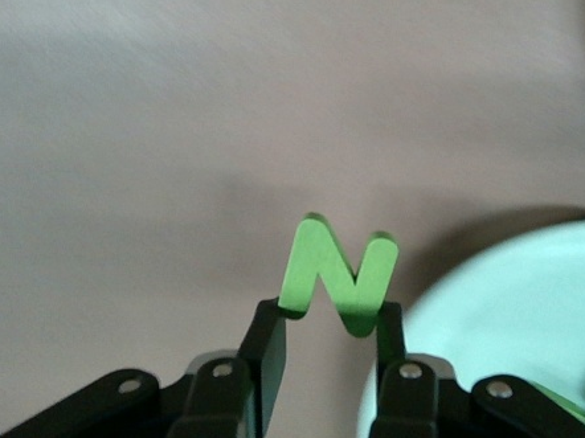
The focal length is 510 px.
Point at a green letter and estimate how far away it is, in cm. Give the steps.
Pixel: (318, 256)
Endpoints: (288, 261), (385, 289)
Apparent span = sqrt((385 - 288)^2 + (289 - 261)^2) = 101 px
Actual span ≈ 2.9 cm
Depth = focal length * actual span / apparent span = 510 * 2.9 / 101 = 14.6 cm
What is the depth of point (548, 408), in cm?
10.4
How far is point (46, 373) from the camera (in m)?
0.24
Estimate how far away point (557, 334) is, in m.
0.22
